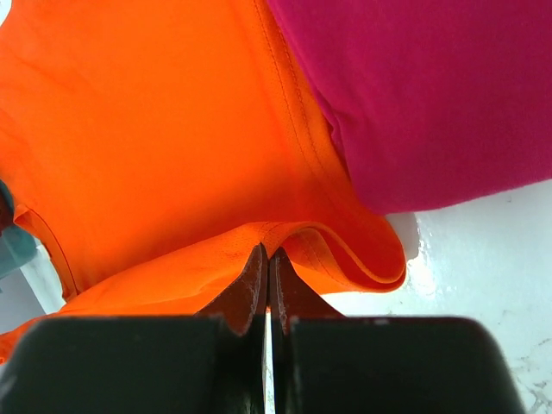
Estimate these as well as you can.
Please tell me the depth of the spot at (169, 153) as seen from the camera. 0.252 meters
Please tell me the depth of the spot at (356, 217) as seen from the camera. 0.169 meters
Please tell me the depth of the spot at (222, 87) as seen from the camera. 0.199 meters
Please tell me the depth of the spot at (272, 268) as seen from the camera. 0.115 meters
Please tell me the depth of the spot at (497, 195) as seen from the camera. 0.144 meters
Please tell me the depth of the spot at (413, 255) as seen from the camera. 0.176 meters
